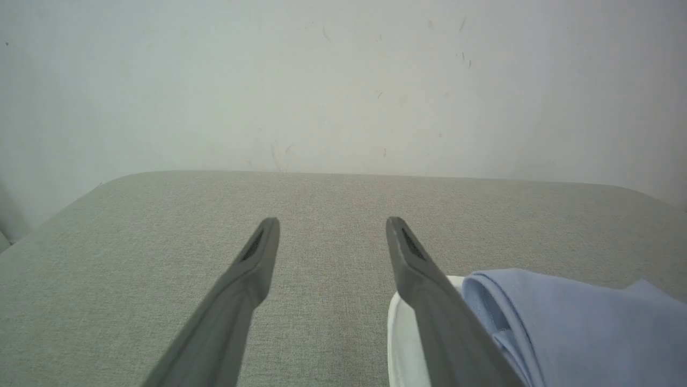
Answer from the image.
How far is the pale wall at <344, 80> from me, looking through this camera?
56.5 cm
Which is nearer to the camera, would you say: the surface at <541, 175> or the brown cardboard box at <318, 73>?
I can't tell, because I don't see any brown cardboard box.
